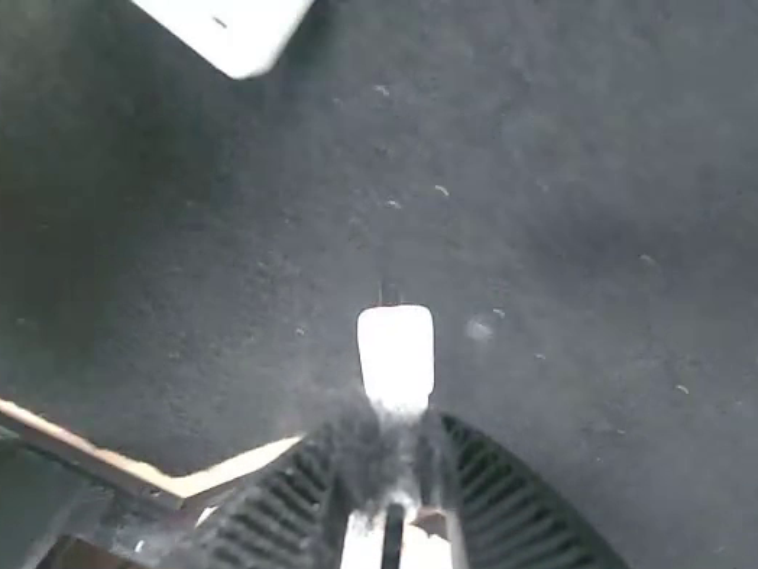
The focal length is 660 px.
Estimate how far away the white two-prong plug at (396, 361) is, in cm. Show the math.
True size: about 2.2 cm
Edges: (394, 306), (399, 417)
Apparent size = sqrt((399 - 394)^2 + (417 - 306)^2) = 111 px
Distance = focal length * true size / apparent size = 660 * 2.2 / 111 = 13.1 cm
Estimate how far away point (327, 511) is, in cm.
10.4
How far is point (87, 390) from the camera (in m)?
0.223
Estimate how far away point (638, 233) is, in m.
0.186
